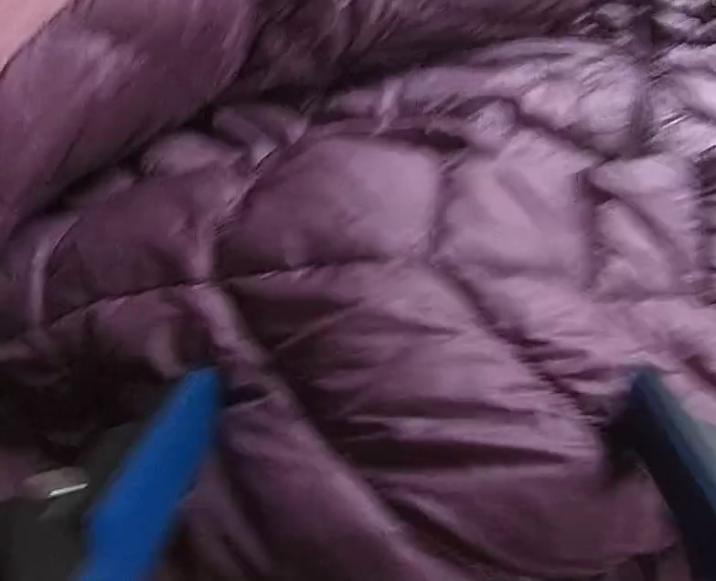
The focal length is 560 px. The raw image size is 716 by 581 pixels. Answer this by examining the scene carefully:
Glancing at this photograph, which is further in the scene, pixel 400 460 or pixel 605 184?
pixel 605 184

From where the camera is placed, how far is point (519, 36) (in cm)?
26.2

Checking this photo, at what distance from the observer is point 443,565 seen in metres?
0.096

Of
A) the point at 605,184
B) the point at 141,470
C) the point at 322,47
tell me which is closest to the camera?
the point at 141,470

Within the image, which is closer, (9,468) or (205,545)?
(205,545)

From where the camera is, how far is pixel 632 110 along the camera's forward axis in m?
0.224

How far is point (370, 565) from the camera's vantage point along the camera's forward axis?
9.5 cm

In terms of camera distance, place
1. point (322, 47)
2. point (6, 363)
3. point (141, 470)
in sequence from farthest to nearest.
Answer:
point (322, 47), point (6, 363), point (141, 470)

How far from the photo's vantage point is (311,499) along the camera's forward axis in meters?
0.102

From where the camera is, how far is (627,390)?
103 millimetres

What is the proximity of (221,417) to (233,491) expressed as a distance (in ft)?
0.053

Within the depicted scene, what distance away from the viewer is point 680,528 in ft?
0.250

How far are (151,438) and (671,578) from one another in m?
0.126

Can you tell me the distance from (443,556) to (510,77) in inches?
8.31

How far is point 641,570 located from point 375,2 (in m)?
0.243

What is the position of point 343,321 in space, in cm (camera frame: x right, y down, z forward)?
(-0.3, 0.6, 11.7)

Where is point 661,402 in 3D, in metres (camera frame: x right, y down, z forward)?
(0.055, 0.022, 0.090)

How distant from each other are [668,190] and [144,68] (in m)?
0.197

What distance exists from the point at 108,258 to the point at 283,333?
54 mm

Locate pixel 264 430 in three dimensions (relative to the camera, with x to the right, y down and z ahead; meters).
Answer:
(-0.019, 0.029, 0.112)

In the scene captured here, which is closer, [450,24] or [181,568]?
[181,568]

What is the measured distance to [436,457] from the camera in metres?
0.102

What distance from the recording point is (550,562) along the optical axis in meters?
0.098
